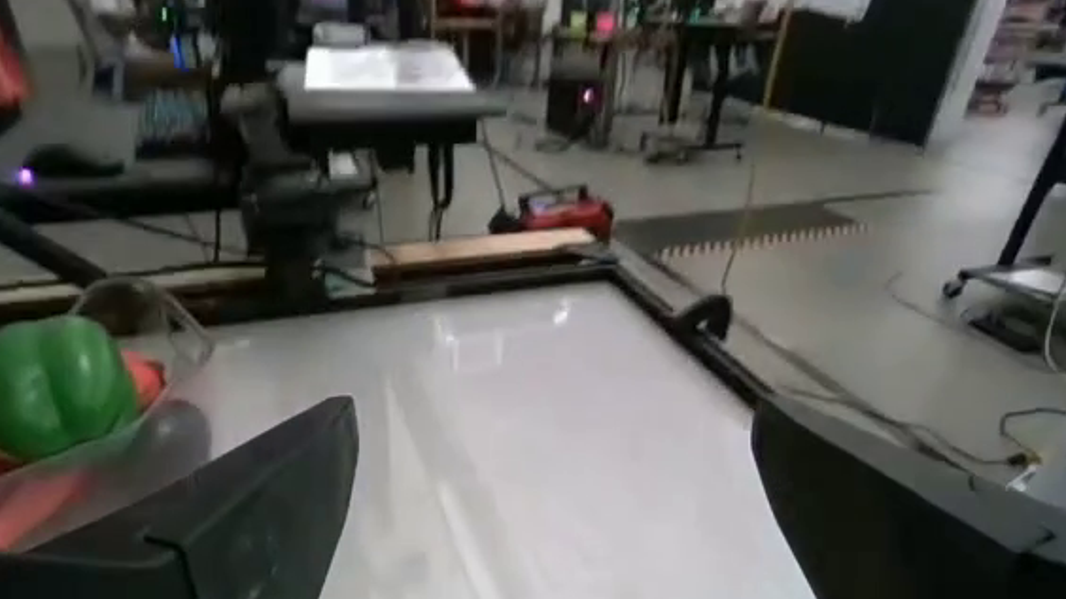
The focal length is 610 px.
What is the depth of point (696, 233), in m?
3.57
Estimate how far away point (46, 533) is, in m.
0.36
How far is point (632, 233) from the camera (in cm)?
352.2
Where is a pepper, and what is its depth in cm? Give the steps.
Location: (48, 395)
Opposite edges: (13, 323), (62, 451)
Size in pixels = sqrt((62 - 13)^2 + (451 - 323)^2) = 137 px
True size: about 7.6 cm
Distance from the camera = focal length * true size / size in pixels = 610 * 7.6 / 137 = 33.8 cm
